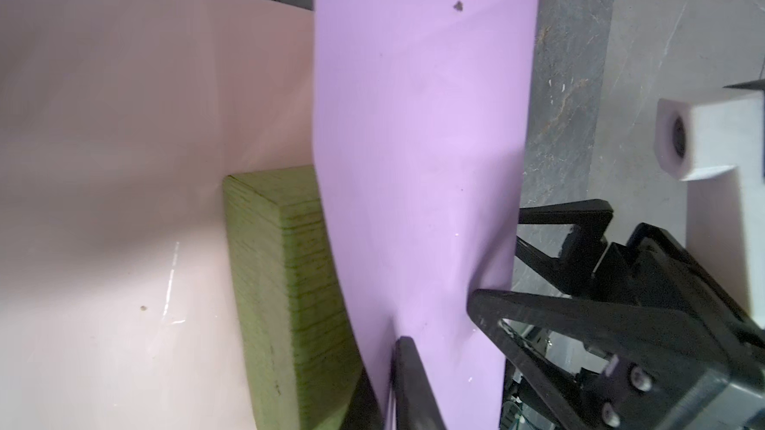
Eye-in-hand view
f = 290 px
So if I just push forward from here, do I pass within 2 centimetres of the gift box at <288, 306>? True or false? false
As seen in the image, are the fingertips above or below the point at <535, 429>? above
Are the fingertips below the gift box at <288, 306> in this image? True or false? true
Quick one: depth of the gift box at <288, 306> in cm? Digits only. 8.5
